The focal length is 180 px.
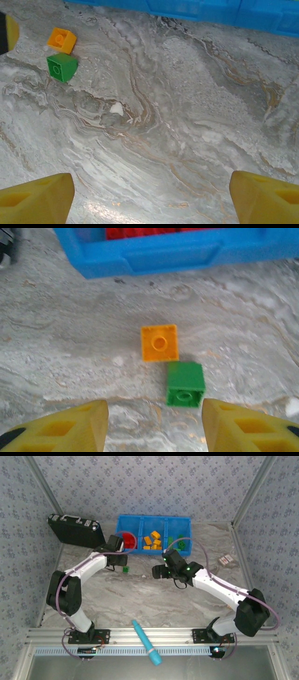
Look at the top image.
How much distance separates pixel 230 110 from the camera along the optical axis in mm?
224

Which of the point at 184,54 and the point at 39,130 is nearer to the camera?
the point at 184,54

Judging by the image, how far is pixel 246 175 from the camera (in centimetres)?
8.2

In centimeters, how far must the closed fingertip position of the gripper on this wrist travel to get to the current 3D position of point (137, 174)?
15.3

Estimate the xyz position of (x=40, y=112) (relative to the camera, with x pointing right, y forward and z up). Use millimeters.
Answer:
(-177, 293, 1)

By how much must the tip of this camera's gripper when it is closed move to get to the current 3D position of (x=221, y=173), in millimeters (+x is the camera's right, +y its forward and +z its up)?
(83, 121, -37)

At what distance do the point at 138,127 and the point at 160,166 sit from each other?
0.058 meters

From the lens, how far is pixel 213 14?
210 mm

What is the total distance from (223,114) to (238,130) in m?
0.026

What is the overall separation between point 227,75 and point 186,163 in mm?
125

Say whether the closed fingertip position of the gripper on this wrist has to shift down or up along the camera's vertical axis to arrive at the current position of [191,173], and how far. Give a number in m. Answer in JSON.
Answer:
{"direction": "down", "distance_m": 0.040}

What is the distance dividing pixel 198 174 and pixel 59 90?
0.243 meters

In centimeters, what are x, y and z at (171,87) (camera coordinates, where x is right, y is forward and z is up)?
(2.9, 24.8, 3.4)

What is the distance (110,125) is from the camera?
10.22 inches

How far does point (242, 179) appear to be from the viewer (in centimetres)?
8.2

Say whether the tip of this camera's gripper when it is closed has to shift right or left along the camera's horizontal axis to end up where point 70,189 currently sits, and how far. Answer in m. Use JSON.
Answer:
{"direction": "left", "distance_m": 0.042}

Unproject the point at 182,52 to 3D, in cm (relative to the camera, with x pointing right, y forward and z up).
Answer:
(4.5, 25.3, 8.2)

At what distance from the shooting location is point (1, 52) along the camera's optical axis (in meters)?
0.183

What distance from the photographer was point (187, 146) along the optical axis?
0.752 feet

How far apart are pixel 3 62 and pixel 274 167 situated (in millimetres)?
457

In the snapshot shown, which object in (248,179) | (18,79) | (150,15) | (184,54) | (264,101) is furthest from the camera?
(18,79)

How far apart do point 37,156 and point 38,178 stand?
33 mm

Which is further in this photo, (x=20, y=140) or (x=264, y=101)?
(x=20, y=140)

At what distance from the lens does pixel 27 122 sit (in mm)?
295

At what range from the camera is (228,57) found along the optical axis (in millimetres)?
236

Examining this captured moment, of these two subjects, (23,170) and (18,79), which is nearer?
(23,170)

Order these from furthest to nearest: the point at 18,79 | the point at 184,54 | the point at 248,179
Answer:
1. the point at 18,79
2. the point at 184,54
3. the point at 248,179
